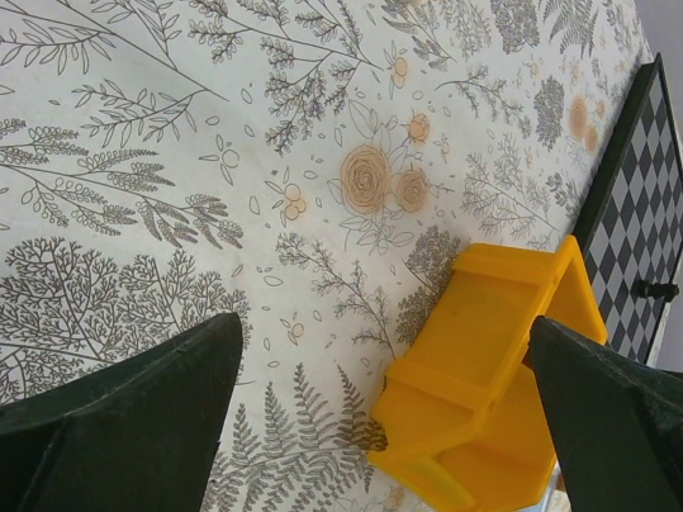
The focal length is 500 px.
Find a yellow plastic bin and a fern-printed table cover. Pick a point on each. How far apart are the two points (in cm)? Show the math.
Yellow plastic bin: pixel (458, 411), depth ≈ 27.5 cm
Fern-printed table cover: pixel (271, 142), depth ≈ 23.7 cm
Difference in the image plane ≈ 16.8 cm
Depth difference = 27.5 − 23.7 = 3.8 cm
Distance = √(difference in the image plane² + depth difference²) = √(16.8² + 3.8²) = 17.2 cm
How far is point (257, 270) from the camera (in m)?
0.241
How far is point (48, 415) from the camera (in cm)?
7.2
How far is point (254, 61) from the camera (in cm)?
22.5
